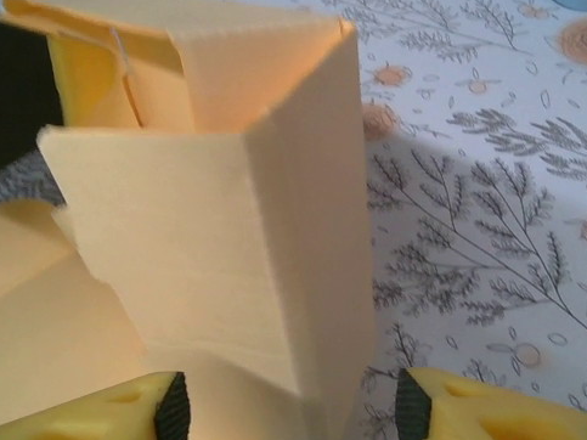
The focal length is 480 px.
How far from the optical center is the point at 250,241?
0.080m

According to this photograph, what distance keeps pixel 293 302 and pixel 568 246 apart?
165 mm

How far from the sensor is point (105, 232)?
3.54 inches

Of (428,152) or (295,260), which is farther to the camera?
(428,152)

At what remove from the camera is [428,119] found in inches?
9.99

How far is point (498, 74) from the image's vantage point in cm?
26.5

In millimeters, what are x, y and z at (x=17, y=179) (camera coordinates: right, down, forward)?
(-160, -24, 270)

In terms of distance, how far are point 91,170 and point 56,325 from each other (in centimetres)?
15.2

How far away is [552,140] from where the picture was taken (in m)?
0.236

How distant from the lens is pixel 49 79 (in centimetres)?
17.0

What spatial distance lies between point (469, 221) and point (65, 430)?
189 millimetres

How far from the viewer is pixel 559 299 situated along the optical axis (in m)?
0.193

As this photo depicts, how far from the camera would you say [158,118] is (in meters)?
0.212

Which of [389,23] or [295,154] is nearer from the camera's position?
[295,154]

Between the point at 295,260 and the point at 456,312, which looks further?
the point at 456,312

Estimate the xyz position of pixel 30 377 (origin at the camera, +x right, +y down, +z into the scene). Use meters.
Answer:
(-0.109, 0.065, 0.194)

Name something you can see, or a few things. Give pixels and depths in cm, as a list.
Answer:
- raised wall (224,224): 7.9 cm
